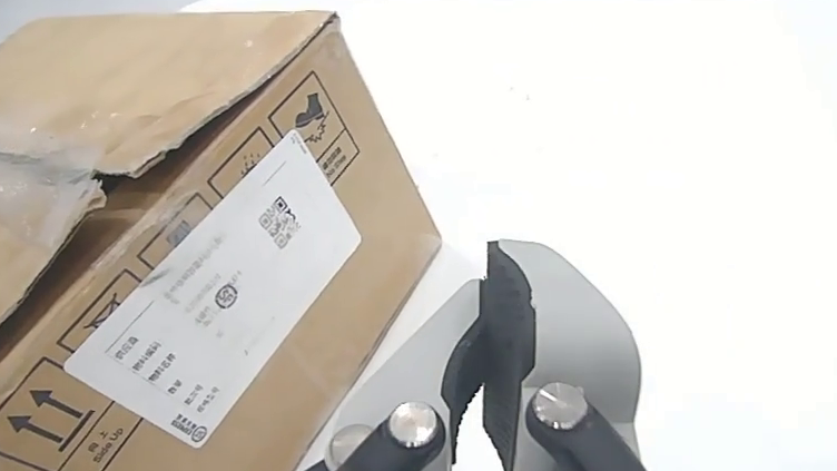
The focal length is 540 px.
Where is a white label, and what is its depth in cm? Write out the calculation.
Position in the image: (194, 334)
Edges: (128, 408), (333, 191)
Size in pixels = √((333 - 128)² + (408 - 191)²) = 299 px
Actual size ≈ 13.1 cm
Depth = focal length × actual size / size in pixels = 540 × 13.1 / 299 = 23.7 cm
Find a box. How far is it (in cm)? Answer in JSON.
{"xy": [184, 212], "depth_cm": 20.7}
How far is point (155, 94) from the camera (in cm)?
23.9
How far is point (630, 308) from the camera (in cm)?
30.6
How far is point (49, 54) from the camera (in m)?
0.32
